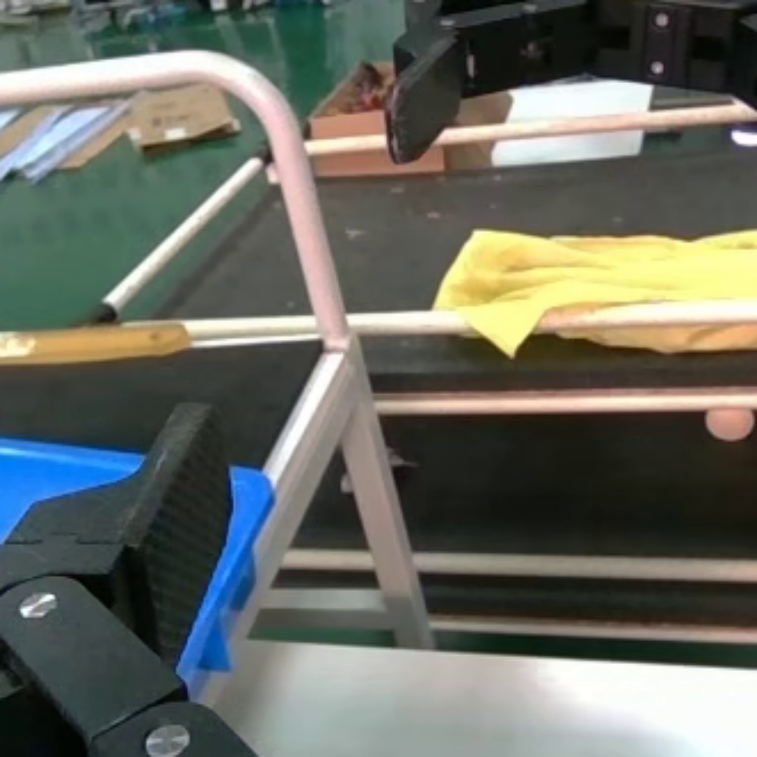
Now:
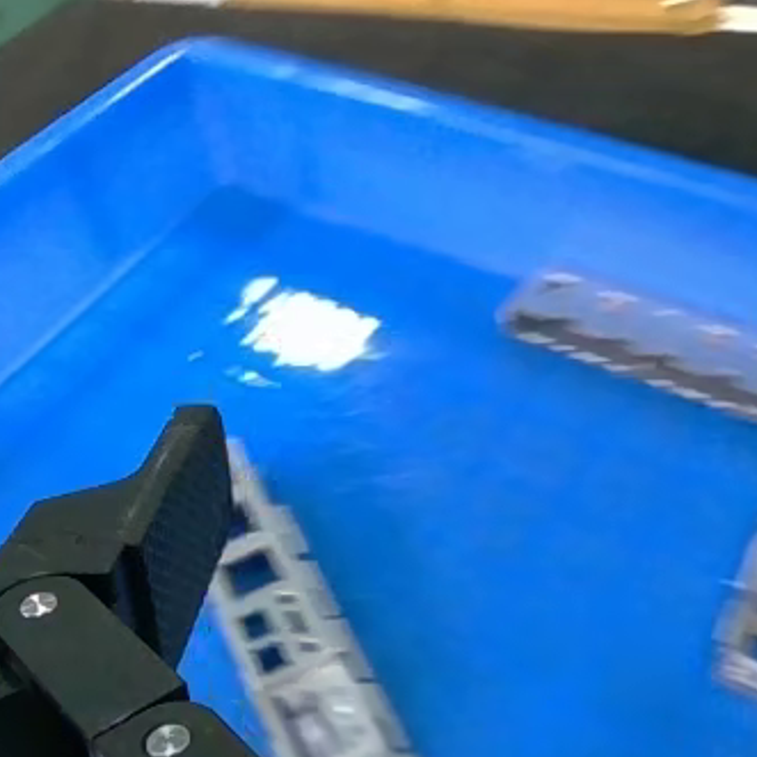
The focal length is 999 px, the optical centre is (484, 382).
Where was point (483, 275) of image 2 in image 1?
out of view
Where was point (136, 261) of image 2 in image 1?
out of view
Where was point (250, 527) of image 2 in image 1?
out of view
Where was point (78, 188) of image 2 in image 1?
out of view
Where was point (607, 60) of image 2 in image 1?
[98, 382]
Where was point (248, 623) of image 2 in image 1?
out of view
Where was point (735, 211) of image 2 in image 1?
[111, 476]
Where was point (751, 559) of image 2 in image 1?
hidden
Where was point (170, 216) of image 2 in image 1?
out of view
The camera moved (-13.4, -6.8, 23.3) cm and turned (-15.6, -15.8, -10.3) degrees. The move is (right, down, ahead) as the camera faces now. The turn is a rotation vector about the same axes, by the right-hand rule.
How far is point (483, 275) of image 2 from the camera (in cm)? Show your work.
In image 1: out of view, so can't triangulate
Estimated depth ≈ 43.5 cm
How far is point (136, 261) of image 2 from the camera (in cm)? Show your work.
In image 1: out of view, so can't triangulate
Estimated depth ≈ 44.8 cm
